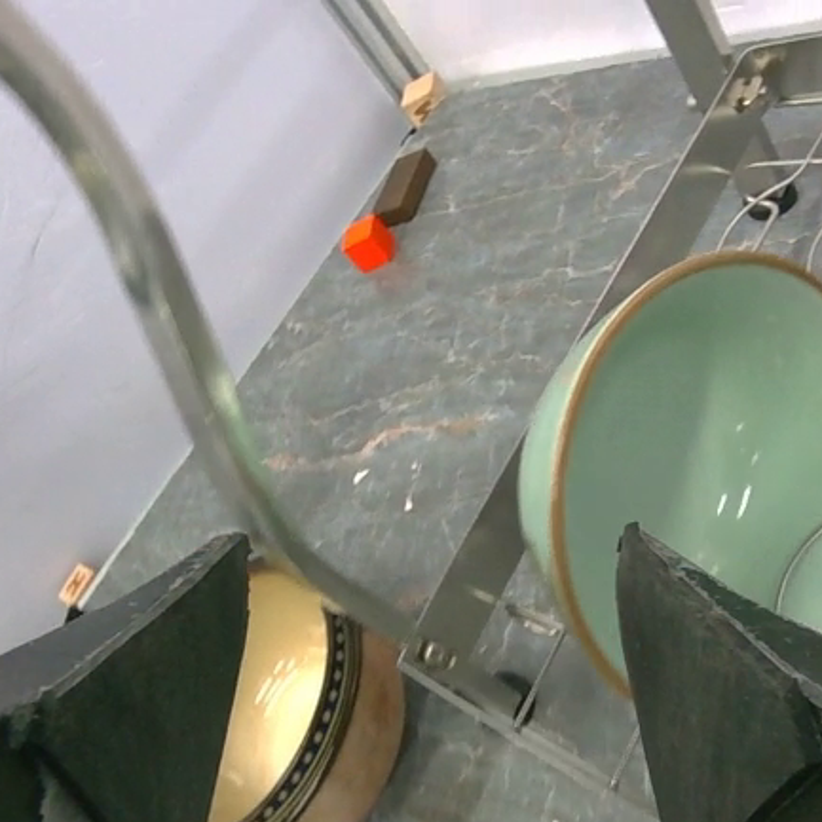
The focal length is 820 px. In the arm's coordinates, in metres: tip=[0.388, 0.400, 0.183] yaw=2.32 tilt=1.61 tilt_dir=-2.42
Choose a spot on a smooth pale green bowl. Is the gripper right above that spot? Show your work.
Smooth pale green bowl: at (709, 431)
Going straight down, the gripper lands at: (730, 812)
Offset right in the image ≈ 0.040 m (measured in the arm's xy plane; from this camera angle, the point appears left of the landing spot)
Offset up in the image ≈ 0.076 m
Image right, in the arm's axes = (cos(yaw), sin(yaw)) = (cos(2.32), sin(2.32)) = (-0.681, 0.732)
Image up, in the arm's axes = (-sin(yaw), cos(yaw)) = (-0.732, -0.681)
Move = offset right × image right + offset up × image up = 0.040 × (-0.681, 0.732) + 0.076 × (-0.732, -0.681) = (-0.083, -0.022) m
Target = tip + move = (0.388, 0.400) + (-0.083, -0.022) = (0.305, 0.378) m
Length of the move = √((-0.083)² + (-0.022)²) = 0.086 m
Lined up (within 0.02 m)? 0.086 ≥ 0.02, so no
